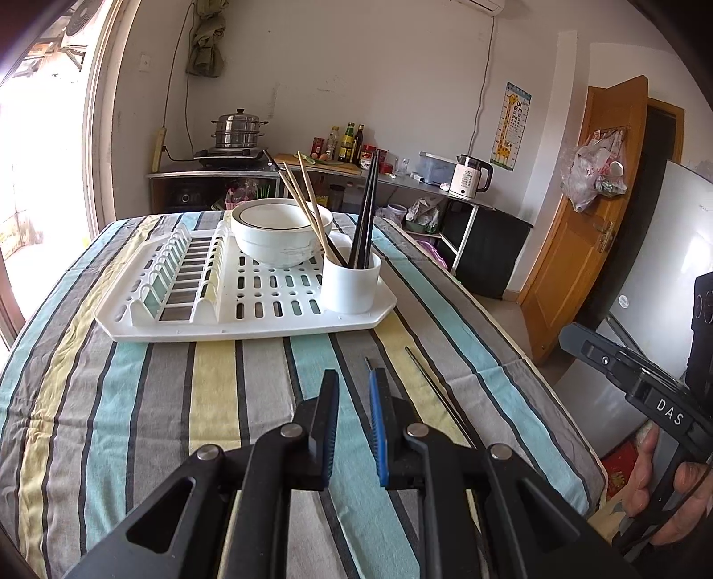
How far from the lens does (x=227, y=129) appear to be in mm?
1047

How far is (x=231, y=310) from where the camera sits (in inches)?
11.72

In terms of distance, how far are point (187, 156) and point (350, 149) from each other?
1.02m

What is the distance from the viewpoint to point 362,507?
161 mm

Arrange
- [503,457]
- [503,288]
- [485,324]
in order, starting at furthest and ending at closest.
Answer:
1. [503,288]
2. [485,324]
3. [503,457]

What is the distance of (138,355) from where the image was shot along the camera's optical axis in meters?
0.22

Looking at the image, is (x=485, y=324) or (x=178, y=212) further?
(x=178, y=212)

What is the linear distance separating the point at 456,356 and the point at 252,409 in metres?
0.24

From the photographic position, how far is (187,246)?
399 millimetres

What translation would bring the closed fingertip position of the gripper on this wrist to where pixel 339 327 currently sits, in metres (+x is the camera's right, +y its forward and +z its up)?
(-0.013, 0.167, 0.012)

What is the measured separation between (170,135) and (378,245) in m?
1.38

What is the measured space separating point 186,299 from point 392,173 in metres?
1.48

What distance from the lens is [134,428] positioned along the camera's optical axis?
15.9 cm

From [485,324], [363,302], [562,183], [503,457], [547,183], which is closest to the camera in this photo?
[503,457]

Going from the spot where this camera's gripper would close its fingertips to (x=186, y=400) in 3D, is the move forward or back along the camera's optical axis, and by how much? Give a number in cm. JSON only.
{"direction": "forward", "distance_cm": 6.8}

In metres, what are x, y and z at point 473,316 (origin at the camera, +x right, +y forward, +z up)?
(0.190, 0.398, -0.016)

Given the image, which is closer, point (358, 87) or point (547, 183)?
point (358, 87)

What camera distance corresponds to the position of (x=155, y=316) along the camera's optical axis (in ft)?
0.83

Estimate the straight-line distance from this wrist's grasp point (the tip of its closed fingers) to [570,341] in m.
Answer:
0.14

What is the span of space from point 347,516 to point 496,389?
0.22m

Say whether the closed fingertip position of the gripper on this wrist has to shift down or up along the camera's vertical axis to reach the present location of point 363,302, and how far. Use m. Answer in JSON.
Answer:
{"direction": "up", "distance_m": 0.039}

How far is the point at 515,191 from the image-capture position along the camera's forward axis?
1708 mm

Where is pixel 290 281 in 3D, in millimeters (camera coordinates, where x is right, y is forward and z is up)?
(-86, 376, 34)

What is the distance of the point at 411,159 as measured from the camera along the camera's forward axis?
1532 millimetres

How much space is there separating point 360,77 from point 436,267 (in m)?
1.46

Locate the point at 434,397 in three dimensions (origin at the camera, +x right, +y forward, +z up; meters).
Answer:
(0.084, 0.260, -0.092)

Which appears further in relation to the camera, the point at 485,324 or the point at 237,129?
the point at 237,129
